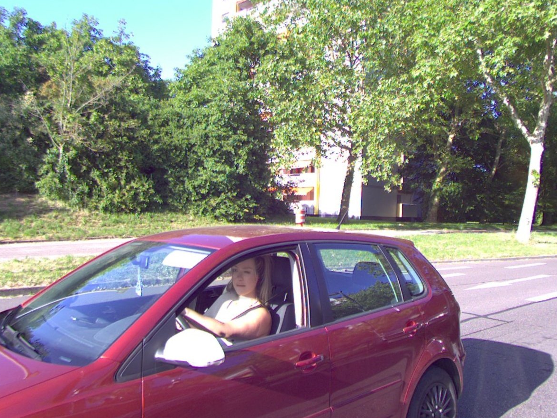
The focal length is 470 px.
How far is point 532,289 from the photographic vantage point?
1057cm

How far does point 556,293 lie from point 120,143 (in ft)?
57.1

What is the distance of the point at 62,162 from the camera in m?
19.0

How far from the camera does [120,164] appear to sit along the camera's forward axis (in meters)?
20.9

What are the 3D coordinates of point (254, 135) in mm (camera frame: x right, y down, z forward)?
(-1263, -3604, 24018)

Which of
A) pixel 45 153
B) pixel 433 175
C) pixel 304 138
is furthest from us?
pixel 433 175

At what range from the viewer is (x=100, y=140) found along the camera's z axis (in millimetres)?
18834

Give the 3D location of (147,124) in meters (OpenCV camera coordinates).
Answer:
(-6.25, -3.85, 22.17)

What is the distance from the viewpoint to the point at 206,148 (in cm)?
2215

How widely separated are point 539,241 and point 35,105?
74.4ft

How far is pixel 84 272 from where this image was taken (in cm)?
290

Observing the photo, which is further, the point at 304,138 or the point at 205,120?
the point at 205,120

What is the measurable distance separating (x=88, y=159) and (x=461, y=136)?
3242 centimetres

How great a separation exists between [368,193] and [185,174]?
2705 cm

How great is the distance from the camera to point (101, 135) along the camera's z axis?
21.0 meters

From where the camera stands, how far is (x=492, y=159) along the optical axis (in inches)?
1695

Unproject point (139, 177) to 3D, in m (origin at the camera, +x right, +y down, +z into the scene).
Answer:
(-6.17, -1.35, 20.53)

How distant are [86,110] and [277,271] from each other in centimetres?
1822

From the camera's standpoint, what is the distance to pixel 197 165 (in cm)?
2244

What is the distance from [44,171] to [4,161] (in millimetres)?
1538

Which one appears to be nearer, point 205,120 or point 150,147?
point 150,147

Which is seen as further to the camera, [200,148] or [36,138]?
[200,148]

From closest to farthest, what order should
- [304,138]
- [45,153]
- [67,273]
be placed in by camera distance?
[67,273] → [45,153] → [304,138]
